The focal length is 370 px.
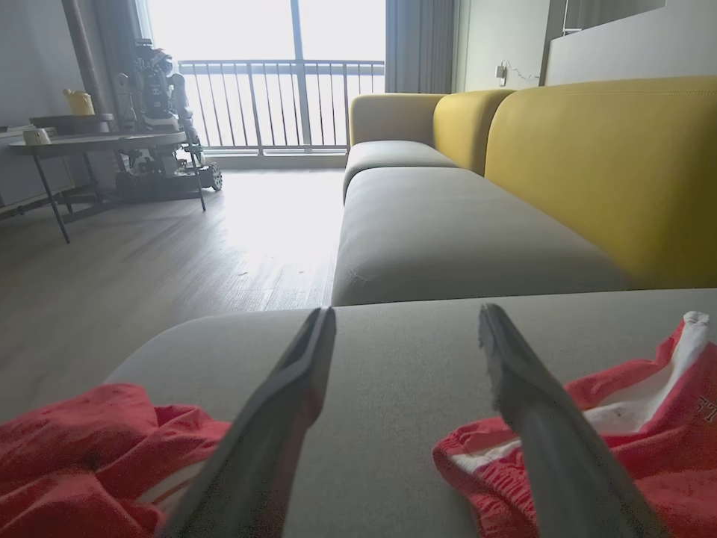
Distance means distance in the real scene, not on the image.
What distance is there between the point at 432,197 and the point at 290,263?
774 millimetres

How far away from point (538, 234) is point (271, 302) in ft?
2.954

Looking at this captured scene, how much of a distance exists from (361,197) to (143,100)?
2150 millimetres

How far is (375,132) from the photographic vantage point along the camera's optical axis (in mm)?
2762

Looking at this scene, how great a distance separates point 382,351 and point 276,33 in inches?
156.56

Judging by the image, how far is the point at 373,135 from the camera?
2.767 metres

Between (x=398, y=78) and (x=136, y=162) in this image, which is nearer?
(x=136, y=162)

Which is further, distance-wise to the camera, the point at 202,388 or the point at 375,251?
the point at 375,251

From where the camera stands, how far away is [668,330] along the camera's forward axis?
0.366 meters

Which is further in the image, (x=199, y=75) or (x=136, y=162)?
(x=199, y=75)

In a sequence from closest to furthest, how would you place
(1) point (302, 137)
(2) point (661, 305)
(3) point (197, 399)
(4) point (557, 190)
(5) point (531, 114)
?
(3) point (197, 399) < (2) point (661, 305) < (4) point (557, 190) < (5) point (531, 114) < (1) point (302, 137)

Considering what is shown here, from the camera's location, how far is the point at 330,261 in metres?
1.621

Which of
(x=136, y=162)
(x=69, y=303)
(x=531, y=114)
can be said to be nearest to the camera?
(x=531, y=114)

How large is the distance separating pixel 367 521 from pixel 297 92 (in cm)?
402.2

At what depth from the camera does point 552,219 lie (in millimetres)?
900

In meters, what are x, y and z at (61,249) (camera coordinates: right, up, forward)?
(-1.387, 0.088, 1.851)

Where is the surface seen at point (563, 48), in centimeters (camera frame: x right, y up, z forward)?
(88.4, 95.9, 149.4)

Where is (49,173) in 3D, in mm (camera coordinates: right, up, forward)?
(-1802, 557, 2321)

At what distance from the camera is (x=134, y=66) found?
2.486m

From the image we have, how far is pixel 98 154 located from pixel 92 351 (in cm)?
218.8

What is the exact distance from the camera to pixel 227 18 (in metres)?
3.503

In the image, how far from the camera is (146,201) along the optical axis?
8.823ft

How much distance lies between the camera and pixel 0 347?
1.138 m
